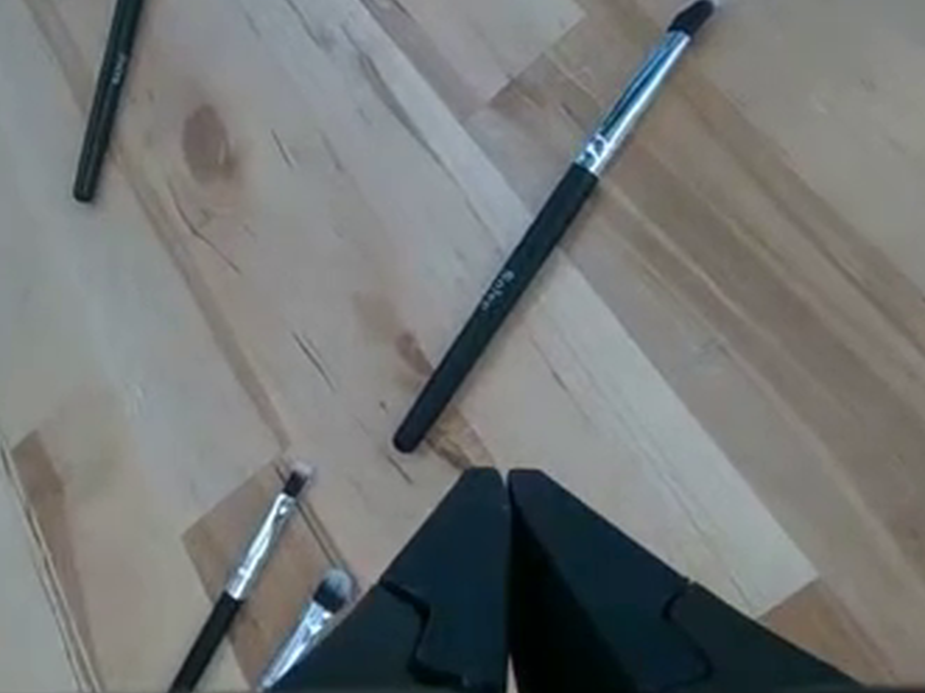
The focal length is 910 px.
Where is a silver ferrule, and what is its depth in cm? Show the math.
Pixel: (610, 138)
Endpoints: (588, 168), (681, 34)
Span in pixels = sqrt((681 - 588)^2 + (168 - 34)^2) = 163 px
Physical span: about 4.0 cm
Distance = focal length * physical span / span in pixels = 910 * 4.0 / 163 = 22.3 cm
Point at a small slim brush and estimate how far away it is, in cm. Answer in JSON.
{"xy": [286, 504], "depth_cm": 24.1}
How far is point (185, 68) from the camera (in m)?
0.298
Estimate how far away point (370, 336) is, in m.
0.244
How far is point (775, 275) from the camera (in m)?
0.203
